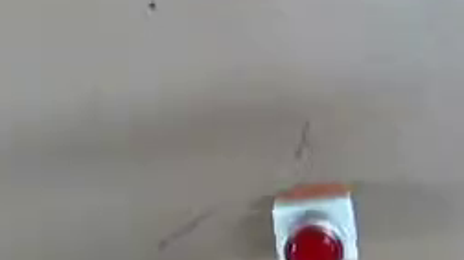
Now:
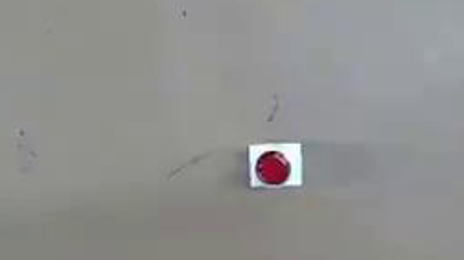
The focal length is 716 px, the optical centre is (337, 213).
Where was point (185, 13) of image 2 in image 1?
[154, 7]
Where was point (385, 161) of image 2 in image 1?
out of view
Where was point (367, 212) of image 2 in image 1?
out of view
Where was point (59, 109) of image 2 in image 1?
out of view
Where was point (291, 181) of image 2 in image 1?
out of view
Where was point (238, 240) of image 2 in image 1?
out of view
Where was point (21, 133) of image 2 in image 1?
out of view
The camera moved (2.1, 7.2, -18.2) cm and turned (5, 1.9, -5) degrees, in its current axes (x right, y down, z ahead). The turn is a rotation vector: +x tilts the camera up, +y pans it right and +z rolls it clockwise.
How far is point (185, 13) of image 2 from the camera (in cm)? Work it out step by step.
In image 1: (154, 7)
Lens distortion: small
With the camera's turn undone = (154, 7) rotated by (-5, -1.9, 5) degrees = (149, 56)
Parallax in y = 56 - 13 = 43 px
Pixels from centre = 56 - 213 = -157 px
Depth = (focal length × move down - pixels from centre × move ahead) / parallax = (716 × 7.2 - (-157) × (-18.2)) / 43 = (5155.2 - 2857.4) / 43 = 2297.8 / 43 = 53.4 cm
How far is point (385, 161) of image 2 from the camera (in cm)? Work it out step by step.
In image 1: out of view, so can't triangulate
Depth ≈ 55.6 cm
